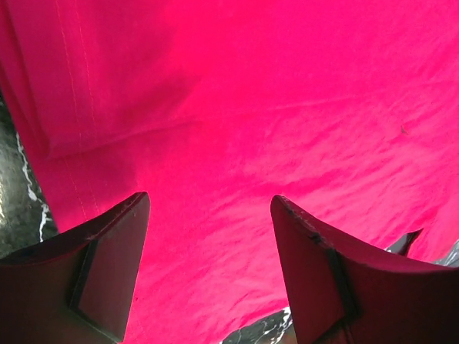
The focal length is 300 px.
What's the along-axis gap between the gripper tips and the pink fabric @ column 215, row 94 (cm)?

4.4

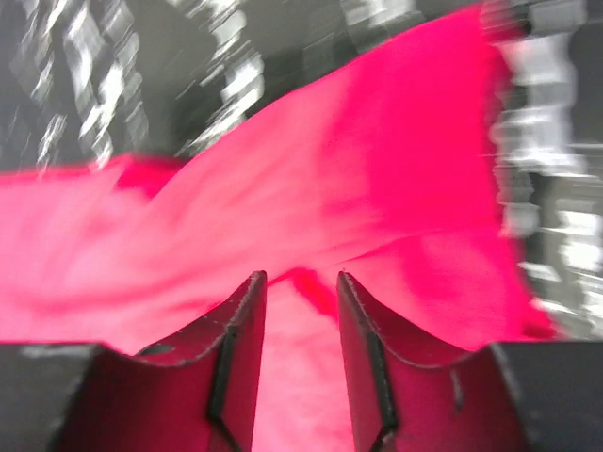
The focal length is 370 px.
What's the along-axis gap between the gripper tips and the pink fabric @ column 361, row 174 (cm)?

6.0

